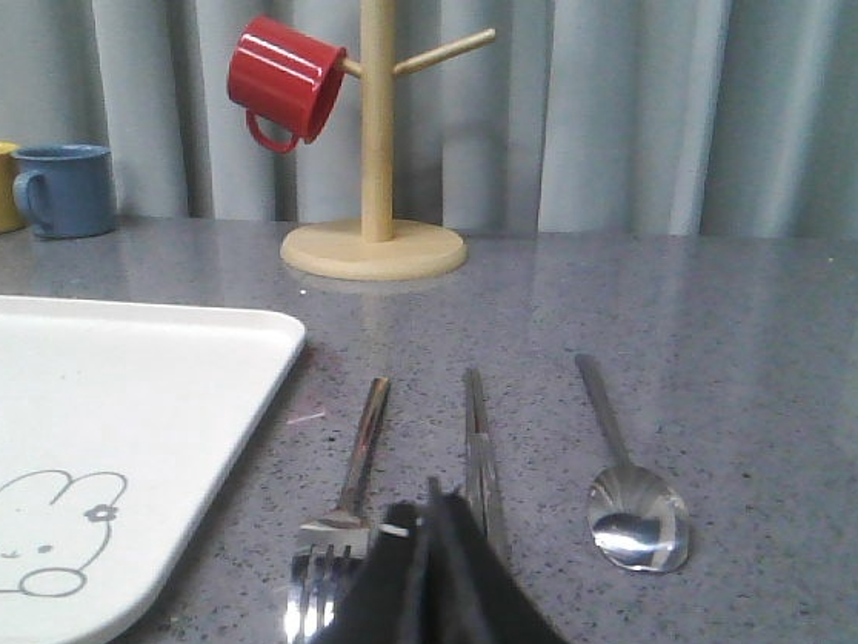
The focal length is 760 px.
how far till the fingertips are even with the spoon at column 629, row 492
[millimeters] 164 millimeters
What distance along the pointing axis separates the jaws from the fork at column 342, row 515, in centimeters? 13.8 centimeters
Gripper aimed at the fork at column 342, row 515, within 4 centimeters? no
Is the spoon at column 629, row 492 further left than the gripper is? no
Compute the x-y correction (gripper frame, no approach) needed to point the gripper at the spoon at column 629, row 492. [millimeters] 80 millimeters to the right, 87 millimeters down
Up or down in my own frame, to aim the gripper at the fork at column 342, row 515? down
